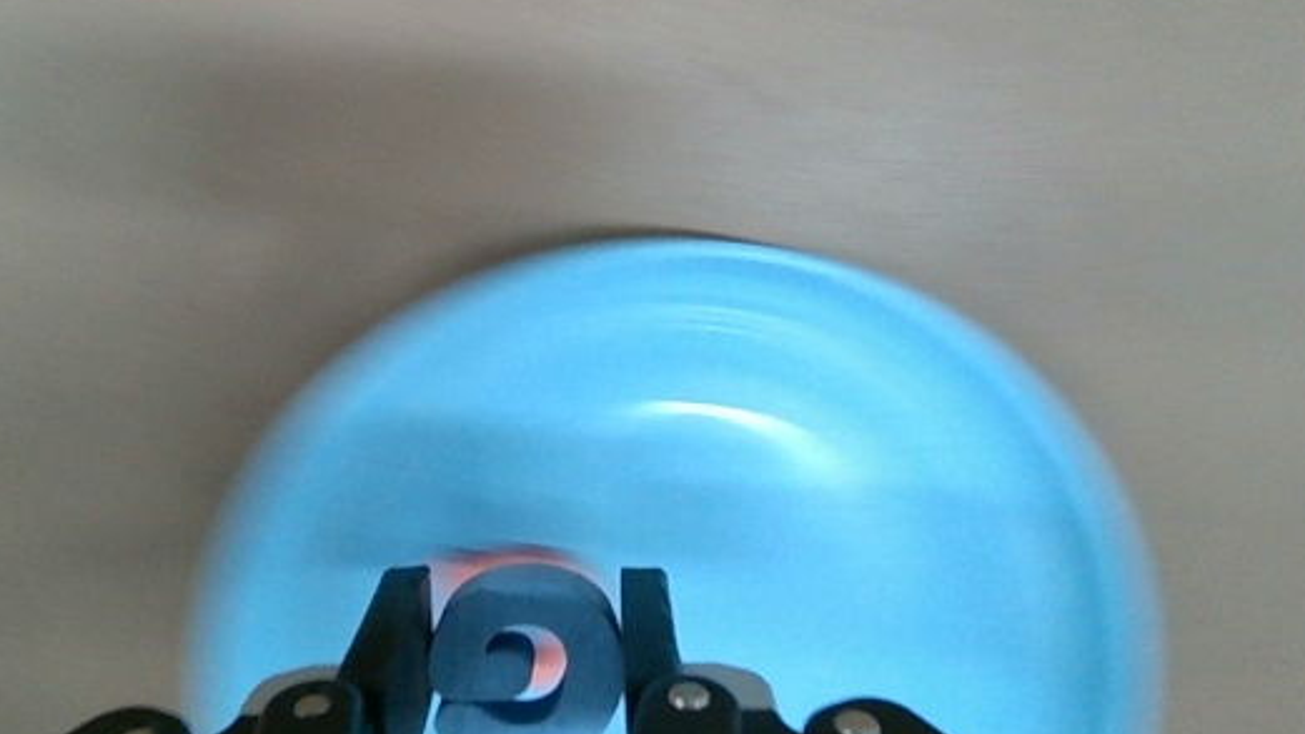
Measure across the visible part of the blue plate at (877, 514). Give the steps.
True size ≈ 21.1 cm
Edge pixels: (252, 461), (1152, 572)
Size in the image = √((1152 - 252)² + (572 - 461)²) = 907 px
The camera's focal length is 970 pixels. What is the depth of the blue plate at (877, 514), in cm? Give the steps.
Distance = focal length · true size / size in the image = 970 · 21.1 / 907 = 22.6 cm
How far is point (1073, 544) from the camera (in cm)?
20.4
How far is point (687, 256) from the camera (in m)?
0.19
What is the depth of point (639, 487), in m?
0.21
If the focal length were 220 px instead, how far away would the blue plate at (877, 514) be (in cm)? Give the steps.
Distance = focal length · true size / size in the image = 220 · 21.1 / 907 = 5.1 cm
